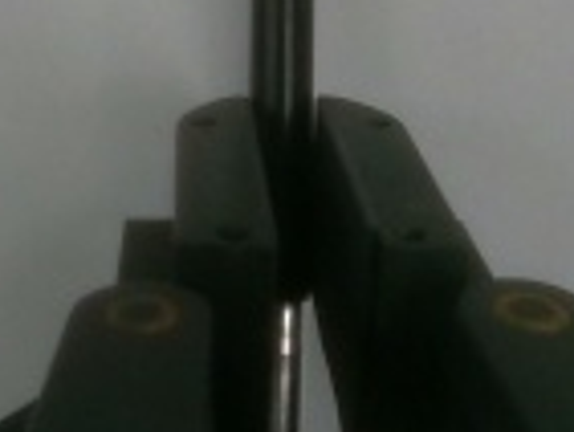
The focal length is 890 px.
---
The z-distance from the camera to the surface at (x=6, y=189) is one hundred twenty-three millimetres.
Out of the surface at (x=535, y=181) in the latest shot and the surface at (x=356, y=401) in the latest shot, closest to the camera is the surface at (x=356, y=401) in the latest shot.
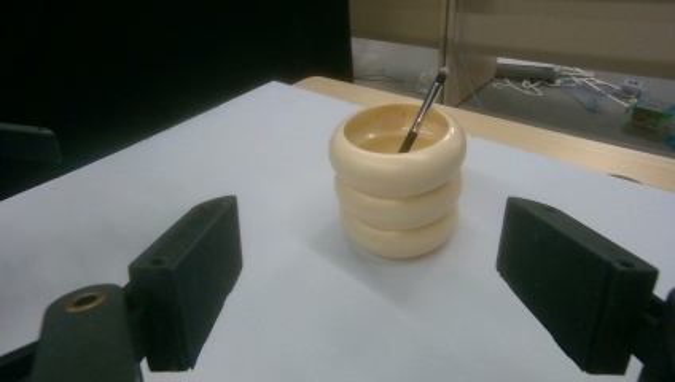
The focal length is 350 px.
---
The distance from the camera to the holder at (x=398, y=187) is two hundred thirty-one millimetres.
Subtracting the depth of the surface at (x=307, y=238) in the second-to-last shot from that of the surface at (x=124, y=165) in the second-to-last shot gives twenty-six millimetres.
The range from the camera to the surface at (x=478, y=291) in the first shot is seventy-five millimetres.
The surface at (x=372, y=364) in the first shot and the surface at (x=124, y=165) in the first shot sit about fifty-seven millimetres from each other.
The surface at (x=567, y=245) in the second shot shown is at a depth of seventy-five millimetres.
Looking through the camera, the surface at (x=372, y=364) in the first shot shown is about eighty millimetres away.
